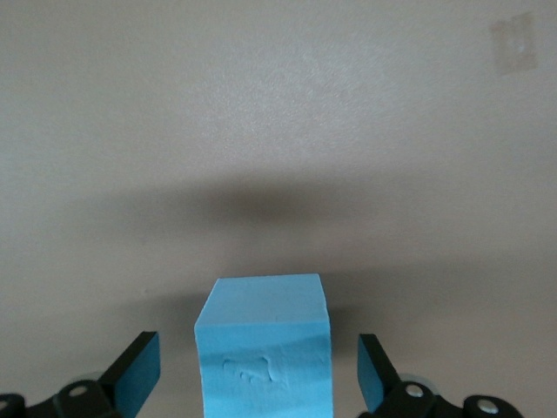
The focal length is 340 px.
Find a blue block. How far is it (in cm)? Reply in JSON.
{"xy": [262, 326], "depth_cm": 14.4}
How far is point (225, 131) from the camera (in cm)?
18.8
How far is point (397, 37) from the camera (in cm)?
17.7
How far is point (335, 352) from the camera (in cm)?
21.4
